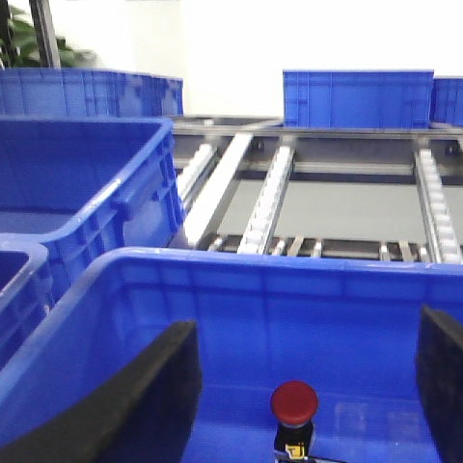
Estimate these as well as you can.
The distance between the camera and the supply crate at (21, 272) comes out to 0.400 m.
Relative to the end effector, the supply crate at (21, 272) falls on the left.
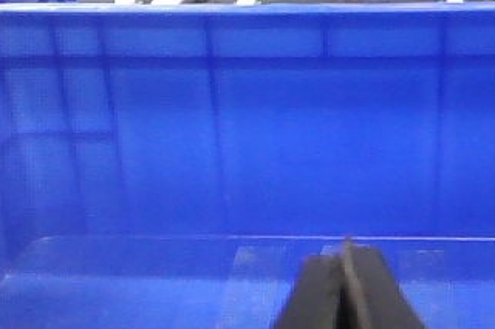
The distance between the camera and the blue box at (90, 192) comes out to 0.500 m.
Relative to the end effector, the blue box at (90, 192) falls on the left.
